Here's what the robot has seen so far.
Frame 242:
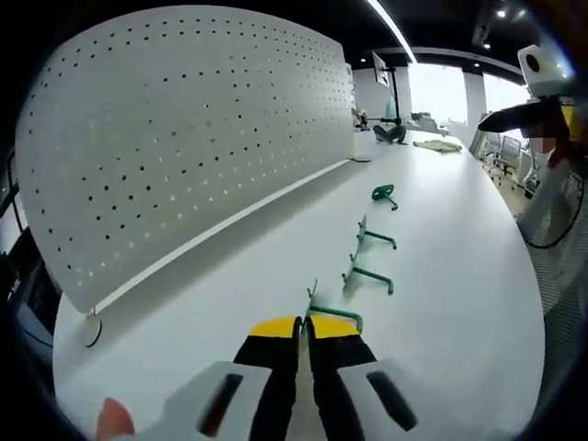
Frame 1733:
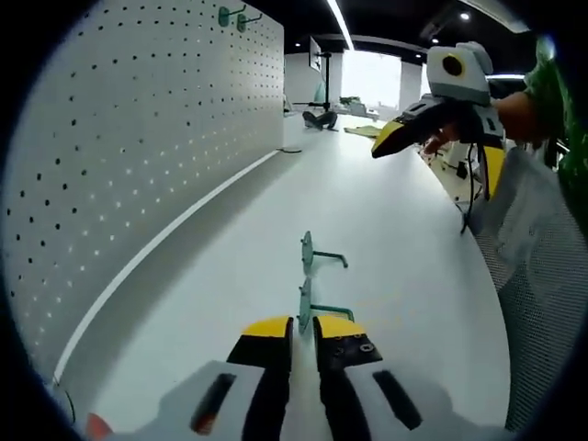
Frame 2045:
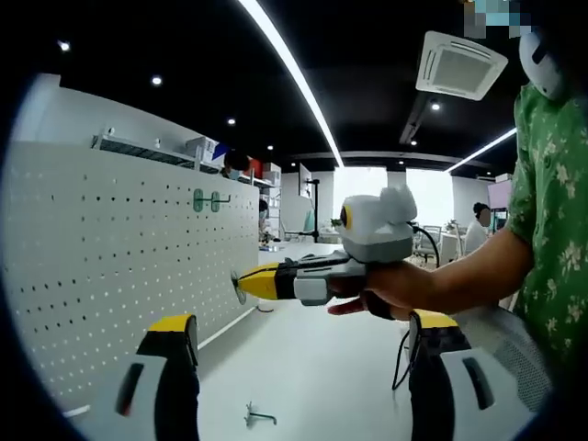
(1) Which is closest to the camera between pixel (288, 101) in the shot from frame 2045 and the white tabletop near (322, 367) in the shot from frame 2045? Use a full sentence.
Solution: Measured from the camera, the closer of pixel (288, 101) in the shot from frame 2045 and the white tabletop near (322, 367) in the shot from frame 2045 is the white tabletop near (322, 367) in the shot from frame 2045.
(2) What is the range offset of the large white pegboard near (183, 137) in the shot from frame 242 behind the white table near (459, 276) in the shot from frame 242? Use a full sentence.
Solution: The extra depth of the large white pegboard near (183, 137) in the shot from frame 242 over the white table near (459, 276) in the shot from frame 242 is 6.0 centimeters.
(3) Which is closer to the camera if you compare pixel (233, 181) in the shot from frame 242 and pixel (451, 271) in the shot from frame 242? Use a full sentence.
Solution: Pixel (233, 181) in the shot from frame 242 and pixel (451, 271) in the shot from frame 242 differ in depth, and the closer of them is pixel (451, 271) in the shot from frame 242.
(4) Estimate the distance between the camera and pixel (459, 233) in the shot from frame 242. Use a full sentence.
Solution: Pixel (459, 233) in the shot from frame 242 appears at a camera distance of 18.7 centimeters.
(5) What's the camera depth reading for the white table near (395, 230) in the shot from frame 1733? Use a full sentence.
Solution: From the lens, the white table near (395, 230) in the shot from frame 1733 is about 22.9 centimeters away.
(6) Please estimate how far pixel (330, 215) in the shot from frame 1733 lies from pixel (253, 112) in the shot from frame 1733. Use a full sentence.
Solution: Measured point to point, pixel (330, 215) in the shot from frame 1733 and pixel (253, 112) in the shot from frame 1733 are 26.8 centimeters apart.
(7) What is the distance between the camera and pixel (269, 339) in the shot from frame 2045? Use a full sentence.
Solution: The camera is separated from pixel (269, 339) in the shot from frame 2045 by 39.8 centimeters.
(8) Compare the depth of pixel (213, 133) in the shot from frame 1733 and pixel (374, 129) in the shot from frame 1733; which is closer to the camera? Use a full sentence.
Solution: Of pixel (213, 133) in the shot from frame 1733 and pixel (374, 129) in the shot from frame 1733, the shallower in depth is pixel (213, 133) in the shot from frame 1733.
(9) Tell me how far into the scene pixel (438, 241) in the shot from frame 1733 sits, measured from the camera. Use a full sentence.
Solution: Looking through the camera, pixel (438, 241) in the shot from frame 1733 is about 21.1 centimeters away.
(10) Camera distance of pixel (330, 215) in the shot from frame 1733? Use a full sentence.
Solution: Pixel (330, 215) in the shot from frame 1733 appears at a camera distance of 25.3 centimeters.
